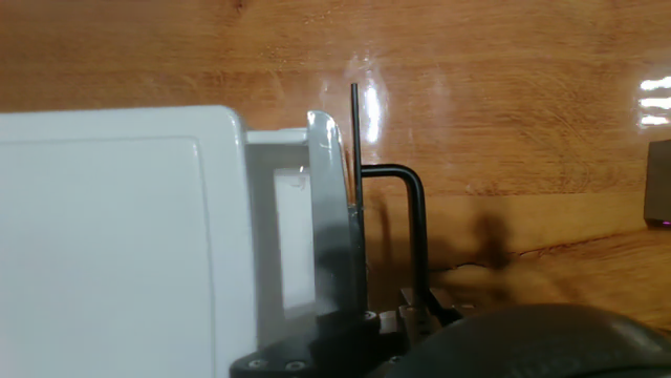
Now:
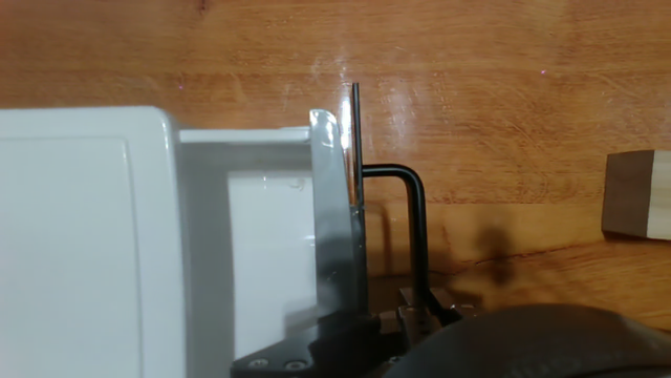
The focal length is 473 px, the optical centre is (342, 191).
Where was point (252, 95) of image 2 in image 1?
[291, 91]
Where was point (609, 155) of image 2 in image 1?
[651, 143]
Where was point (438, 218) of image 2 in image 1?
[481, 211]
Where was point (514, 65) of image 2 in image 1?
[554, 54]
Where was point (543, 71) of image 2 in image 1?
[583, 60]
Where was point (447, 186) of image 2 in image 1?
[488, 178]
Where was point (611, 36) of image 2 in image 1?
[651, 23]
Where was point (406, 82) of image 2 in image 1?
[445, 74]
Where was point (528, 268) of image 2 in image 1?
[571, 258]
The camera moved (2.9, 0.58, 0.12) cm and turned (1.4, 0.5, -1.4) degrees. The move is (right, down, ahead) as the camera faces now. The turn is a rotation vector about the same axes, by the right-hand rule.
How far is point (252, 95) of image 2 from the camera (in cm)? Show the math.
Match in image 1: (291, 91)
Lens distortion: small
With the camera's turn undone = (291, 91) rotated by (-1.4, -0.5, 1.4) degrees = (289, 102)
Disparity in x = 289 − 252 = 37 px
Pixels from centre = 289 − 342 = -53 px
Depth = (focal length × move right − pixels from centre × move ahead) / disparity = (473 × 2.9 − (-53) × 0.12) / 37 = (1371.7 − (-6.36)) / 37 = 1378.06 / 37 = 37.2 cm
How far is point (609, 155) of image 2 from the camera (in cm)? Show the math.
Match in image 1: (651, 143)
Lens distortion: small
With the camera's turn undone = (651, 143) rotated by (-1.4, -0.5, 1.4) degrees = (645, 162)
Disparity in x = 645 − 609 = 36 px
Pixels from centre = 645 − 342 = 303 px
Depth = (focal length × move right − pixels from centre × move ahead) / disparity = (473 × 2.9 − 303 × 0.12) / 36 = (1371.7 − 36.36) / 36 = 1335.34 / 36 = 37.1 cm
